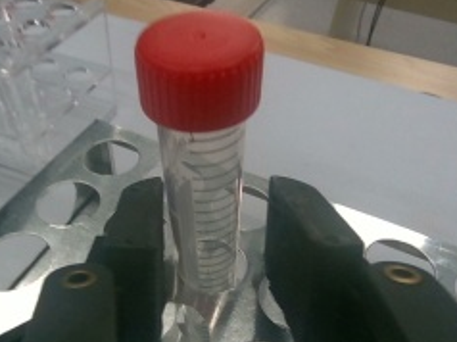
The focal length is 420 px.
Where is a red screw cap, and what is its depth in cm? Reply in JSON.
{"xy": [198, 48], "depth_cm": 6.4}
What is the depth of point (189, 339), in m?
0.10
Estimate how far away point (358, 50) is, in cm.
39.3
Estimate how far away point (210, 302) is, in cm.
10.3
